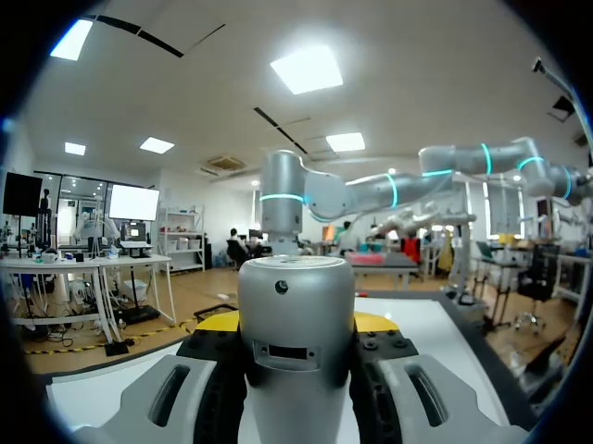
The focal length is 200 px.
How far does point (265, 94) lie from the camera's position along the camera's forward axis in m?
1.94

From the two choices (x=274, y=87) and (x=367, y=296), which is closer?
(x=367, y=296)

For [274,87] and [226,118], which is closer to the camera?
[274,87]

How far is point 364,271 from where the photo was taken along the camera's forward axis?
1521 millimetres

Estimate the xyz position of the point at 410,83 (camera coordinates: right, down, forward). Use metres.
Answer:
(1.217, -1.630, 1.485)

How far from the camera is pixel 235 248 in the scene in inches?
207.69

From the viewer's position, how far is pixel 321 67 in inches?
55.30

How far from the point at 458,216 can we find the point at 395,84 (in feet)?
5.22

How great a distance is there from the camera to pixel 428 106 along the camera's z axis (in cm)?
179.6

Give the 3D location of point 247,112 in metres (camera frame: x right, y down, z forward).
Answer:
(-0.731, -1.608, 2.285)

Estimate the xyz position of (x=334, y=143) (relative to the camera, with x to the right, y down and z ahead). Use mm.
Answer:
(600, -1516, 3219)

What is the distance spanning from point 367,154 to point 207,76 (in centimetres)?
329.1

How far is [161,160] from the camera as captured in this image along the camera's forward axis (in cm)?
345.0

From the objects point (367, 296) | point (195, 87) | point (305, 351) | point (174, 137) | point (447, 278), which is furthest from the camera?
point (447, 278)

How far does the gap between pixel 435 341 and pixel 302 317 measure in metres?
0.44

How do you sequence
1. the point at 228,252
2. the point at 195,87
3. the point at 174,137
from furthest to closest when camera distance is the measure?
the point at 228,252, the point at 174,137, the point at 195,87

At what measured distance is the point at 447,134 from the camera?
229.2cm

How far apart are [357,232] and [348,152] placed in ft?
7.19

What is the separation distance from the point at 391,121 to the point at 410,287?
2.83m

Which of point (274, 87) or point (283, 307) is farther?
point (274, 87)

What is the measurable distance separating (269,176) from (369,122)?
2.78m

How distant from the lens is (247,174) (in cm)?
476.6

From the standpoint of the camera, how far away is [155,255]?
168.9cm
